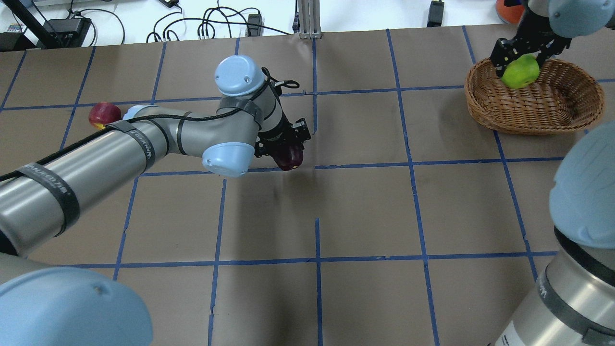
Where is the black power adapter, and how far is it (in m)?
(252, 30), 1.169 m
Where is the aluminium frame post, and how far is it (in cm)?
(309, 13), 98.1 cm
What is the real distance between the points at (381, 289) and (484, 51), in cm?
76.8
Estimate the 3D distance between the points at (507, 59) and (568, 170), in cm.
52.6
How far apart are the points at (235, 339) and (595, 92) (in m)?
1.06
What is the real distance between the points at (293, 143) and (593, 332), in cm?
60.2
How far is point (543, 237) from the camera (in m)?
0.78
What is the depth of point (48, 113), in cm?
100.6
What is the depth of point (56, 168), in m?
0.37
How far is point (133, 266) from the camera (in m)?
0.80
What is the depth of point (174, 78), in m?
1.04
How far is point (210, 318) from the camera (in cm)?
74.5
